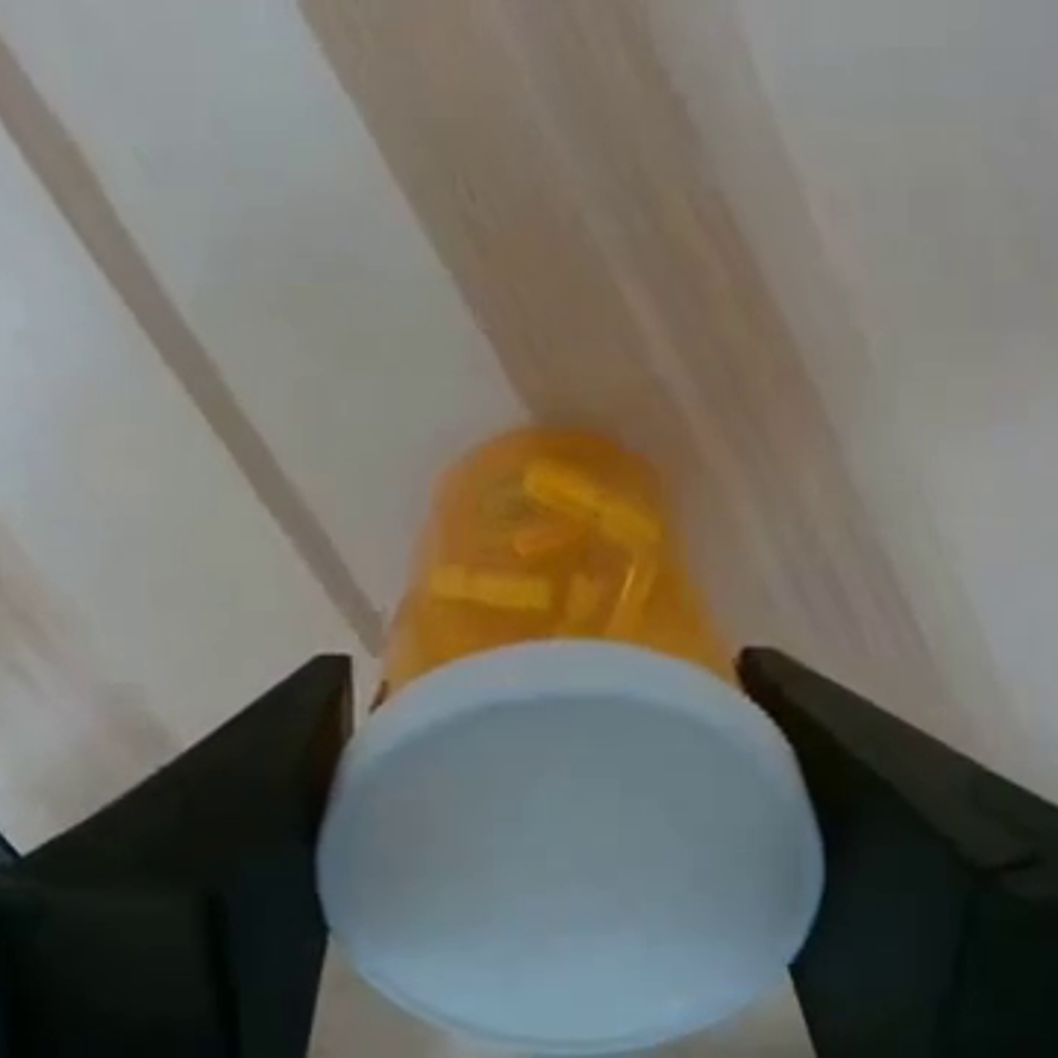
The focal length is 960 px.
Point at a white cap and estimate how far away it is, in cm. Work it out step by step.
Location: (568, 847)
Edges: (321, 847), (821, 847)
Size in pixels = 821 - 321 = 500 px
Real size ≈ 4.2 cm
Distance = focal length × real size / size in pixels = 960 × 4.2 / 500 = 8.1 cm
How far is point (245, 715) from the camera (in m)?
0.09
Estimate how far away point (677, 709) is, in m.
0.08
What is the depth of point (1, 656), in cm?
17.7
